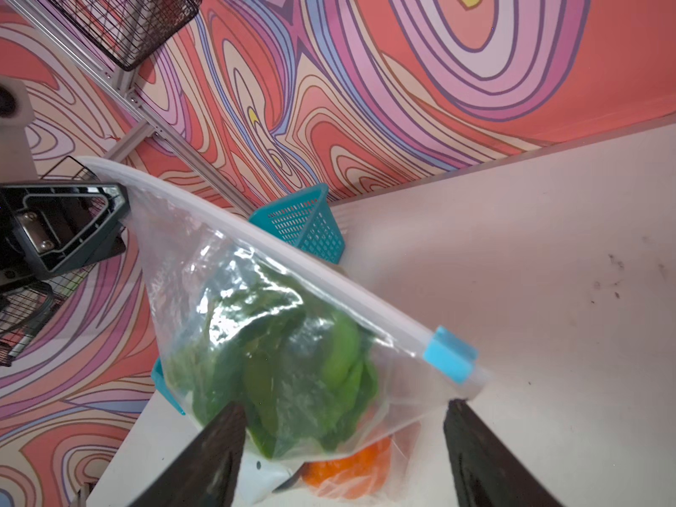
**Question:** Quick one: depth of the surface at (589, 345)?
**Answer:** 21.8 cm

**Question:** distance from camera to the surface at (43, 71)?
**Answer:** 63.8 cm

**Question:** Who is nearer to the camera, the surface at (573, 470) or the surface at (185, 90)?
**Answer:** the surface at (573, 470)

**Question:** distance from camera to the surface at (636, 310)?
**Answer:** 21.2 cm

